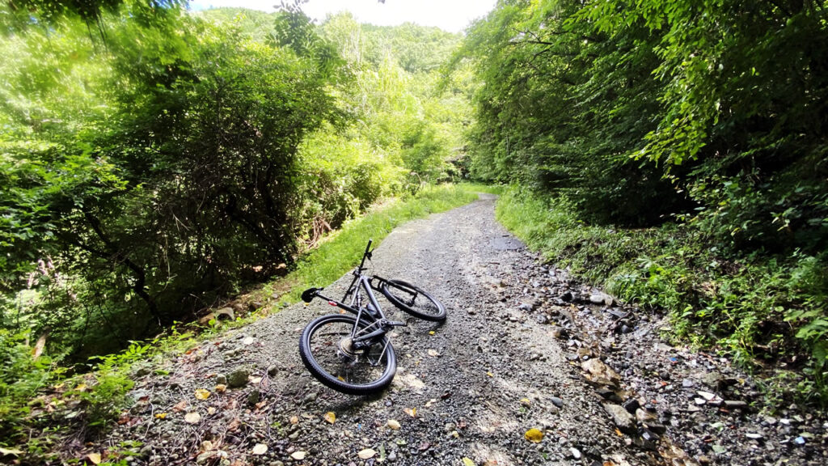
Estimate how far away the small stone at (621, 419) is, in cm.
273.5
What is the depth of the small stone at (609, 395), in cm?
304.3
